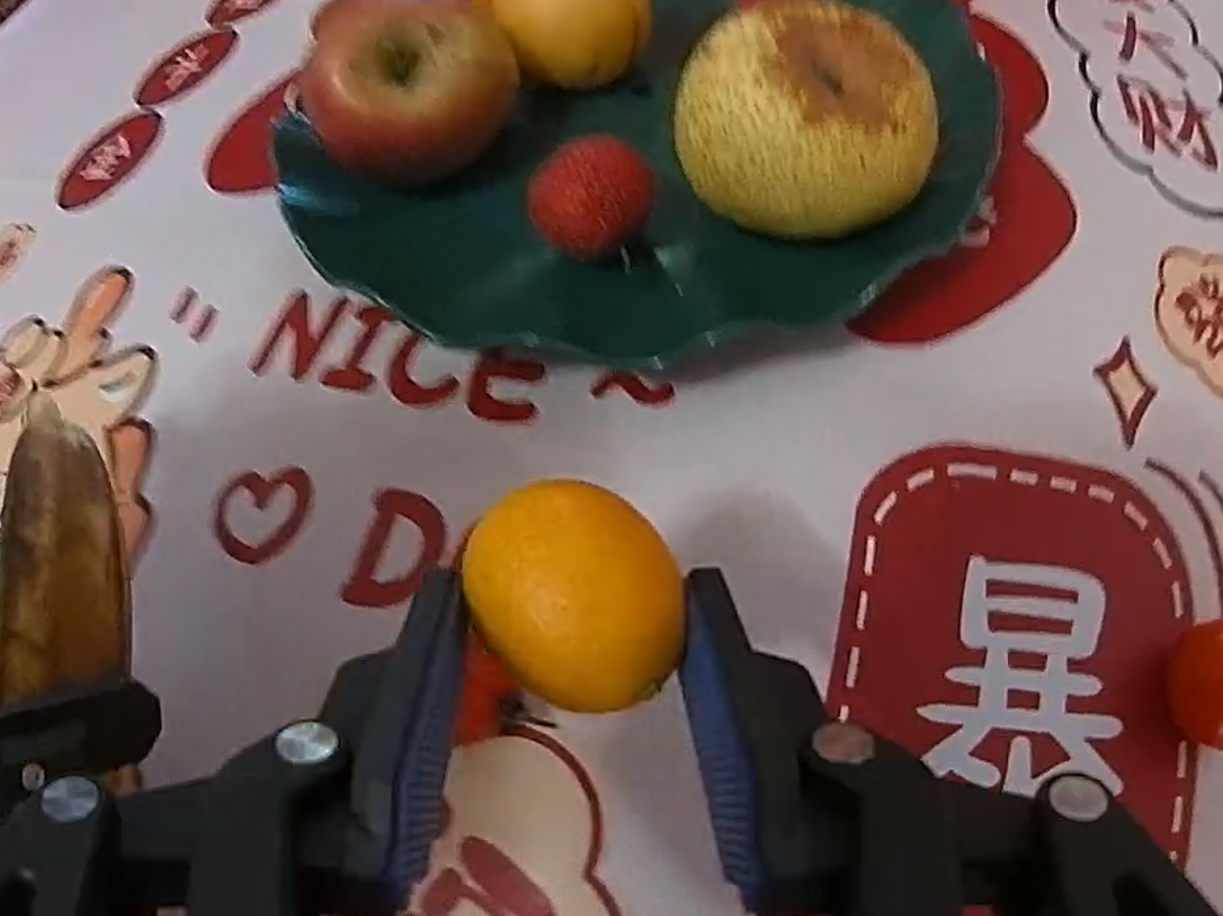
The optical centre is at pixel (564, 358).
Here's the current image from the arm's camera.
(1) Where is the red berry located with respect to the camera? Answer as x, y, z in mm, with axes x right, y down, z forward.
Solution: 5, -49, 204
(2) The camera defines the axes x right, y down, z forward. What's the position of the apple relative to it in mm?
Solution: -46, -86, 218
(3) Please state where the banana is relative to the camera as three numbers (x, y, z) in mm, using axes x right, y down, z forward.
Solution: -105, 38, 136
